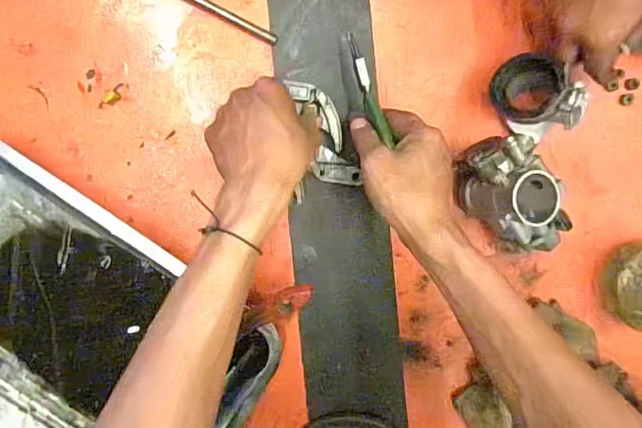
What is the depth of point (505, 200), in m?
0.379
